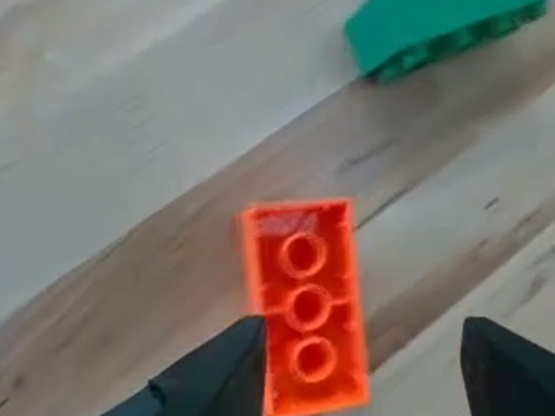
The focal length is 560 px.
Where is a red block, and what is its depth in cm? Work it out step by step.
Position in the image: (306, 307)
Endpoints: (294, 202), (314, 414)
Apparent size = √((314 − 294)² + (414 − 202)²) = 213 px
Physical size ≈ 6.5 cm
Depth = focal length × physical size / apparent size = 560 × 6.5 / 213 = 17.1 cm
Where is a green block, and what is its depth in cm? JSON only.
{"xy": [453, 9], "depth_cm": 17.0}
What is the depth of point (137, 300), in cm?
17.9
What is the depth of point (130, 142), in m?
0.176
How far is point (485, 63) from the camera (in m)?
0.211
